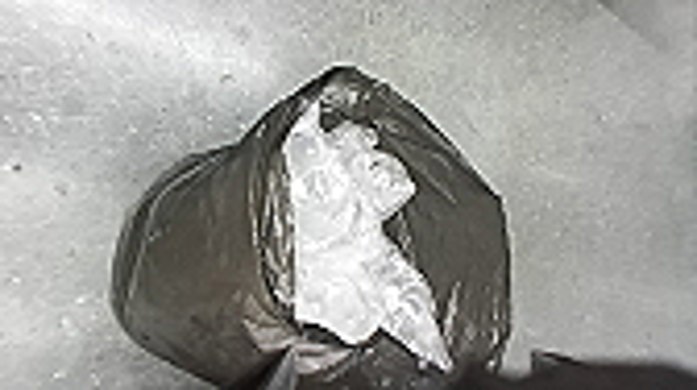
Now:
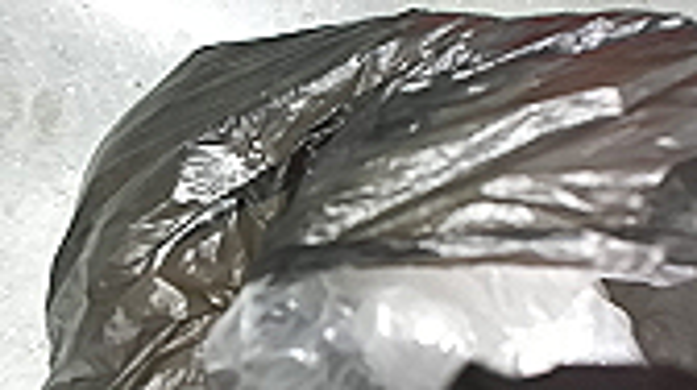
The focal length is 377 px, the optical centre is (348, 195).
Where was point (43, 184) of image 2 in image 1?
out of view
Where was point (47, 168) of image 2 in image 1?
out of view
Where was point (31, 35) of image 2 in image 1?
out of view
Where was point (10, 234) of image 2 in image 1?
out of view
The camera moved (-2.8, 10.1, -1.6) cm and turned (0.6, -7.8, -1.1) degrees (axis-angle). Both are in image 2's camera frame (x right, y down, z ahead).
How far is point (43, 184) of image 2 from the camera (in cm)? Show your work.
In image 1: out of view, so can't triangulate
Estimated depth ≈ 41.2 cm
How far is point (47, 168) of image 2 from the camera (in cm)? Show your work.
In image 1: out of view, so can't triangulate
Estimated depth ≈ 41.4 cm
